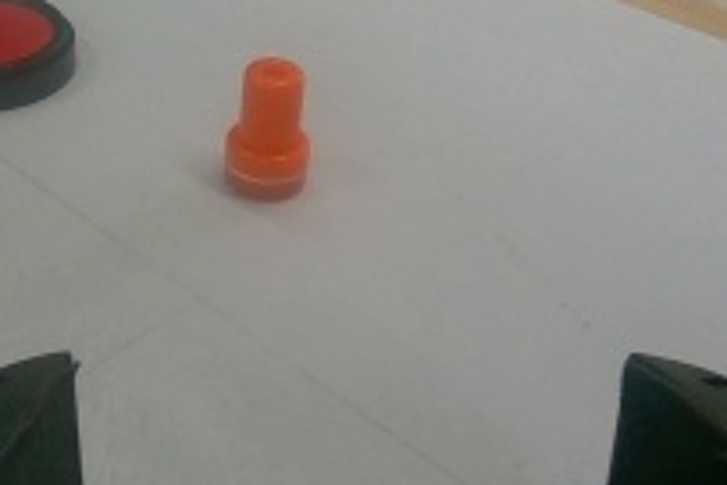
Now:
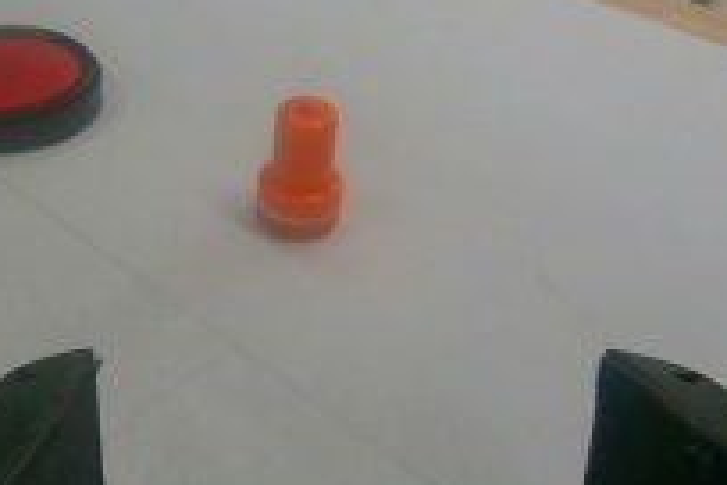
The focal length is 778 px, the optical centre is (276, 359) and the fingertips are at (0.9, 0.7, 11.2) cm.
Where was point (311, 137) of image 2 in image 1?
[279, 98]
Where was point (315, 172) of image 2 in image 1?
[283, 133]
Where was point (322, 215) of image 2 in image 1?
[289, 176]
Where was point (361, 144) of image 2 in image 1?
[329, 106]
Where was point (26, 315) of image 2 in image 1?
out of view
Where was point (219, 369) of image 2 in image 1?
[184, 321]
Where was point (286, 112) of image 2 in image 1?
[254, 73]
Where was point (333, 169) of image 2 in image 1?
[300, 130]
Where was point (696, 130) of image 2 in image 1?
[666, 107]
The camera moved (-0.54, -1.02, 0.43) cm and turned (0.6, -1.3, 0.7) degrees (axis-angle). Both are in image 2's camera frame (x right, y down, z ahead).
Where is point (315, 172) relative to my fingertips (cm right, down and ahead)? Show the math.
In image 1: (283, 133)
Lens distortion: small
Corrected for the turn = (283, 133) rotated by (-0.6, 1.3, -0.7) degrees = (298, 142)
Shift in y = 142 - 172 = -30 px
Pixels from centre = 142 - 359 = -217 px
Depth = (focal length * move down - pixels from centre * move ahead) / shift = (778 * (-1.02) - (-217) * 0.43) / (-30) = (-793.56 - (-93.31)) / (-30) = -700.25 / (-30) = 23.3 cm
Right of the camera = (x - centre x) * depth / focal length = (315 - 276) * 23.3 / 778 = 1.2 cm
Down from the camera = (y - centre y) * depth / focal length = (172 - 359) * 23.3 / 778 = -5.6 cm
From the fingertips = (right, down, depth) - fingertips = (1.2, -5.6, 23.3) - (0.9, 0.7, 11.2) = (0.3, -6.3, 12.1) cm
Would closing now pinch that exact spot? no
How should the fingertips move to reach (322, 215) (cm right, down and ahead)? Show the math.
In image 1: (289, 176)
Lens distortion: small
Corrected for the turn = (289, 176) rotated by (-0.6, 1.3, -0.7) degrees = (304, 184)
Shift in y = 184 - 215 = -31 px
Pixels from centre = 184 - 359 = -175 px
Depth = (focal length * move down - pixels from centre * move ahead) / shift = (778 * (-1.02) - (-175) * 0.43) / (-31) = (-793.56 - (-75.25)) / (-31) = -718.31 / (-31) = 23.2 cm
Right of the camera = (x - centre x) * depth / focal length = (322 - 276) * 23.2 / 778 = 1.4 cm
Down from the camera = (y - centre y) * depth / focal length = (215 - 359) * 23.2 / 778 = -4.3 cm
From the fingertips = (right, down, depth) - fingertips = (1.4, -4.3, 23.2) - (0.9, 0.7, 11.2) = (0.5, -5.0, 12.0) cm
Would closing now pinch that exact spot? no
